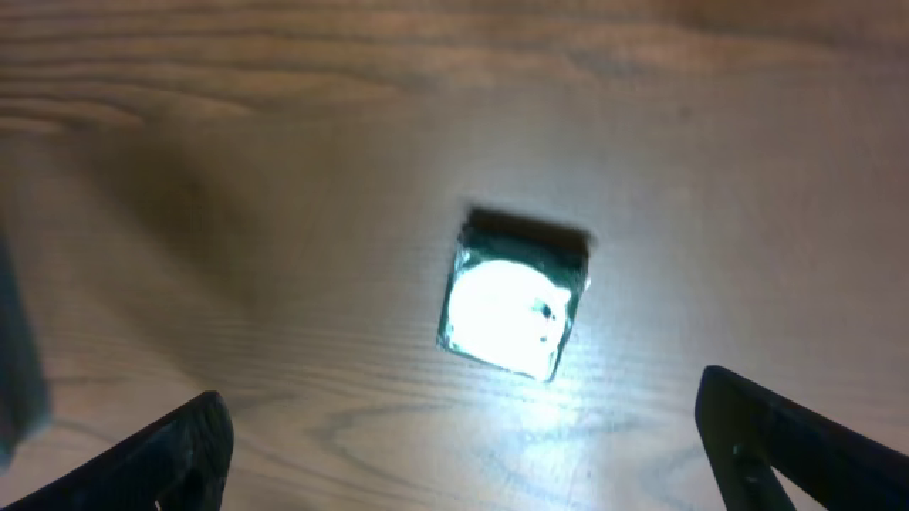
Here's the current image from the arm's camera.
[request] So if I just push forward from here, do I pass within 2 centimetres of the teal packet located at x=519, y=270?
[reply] no
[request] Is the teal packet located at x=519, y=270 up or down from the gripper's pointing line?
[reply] down
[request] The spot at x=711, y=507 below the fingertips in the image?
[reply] yes
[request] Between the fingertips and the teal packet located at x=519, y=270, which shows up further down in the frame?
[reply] the fingertips
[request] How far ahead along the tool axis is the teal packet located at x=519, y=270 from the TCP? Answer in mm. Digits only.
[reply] 121
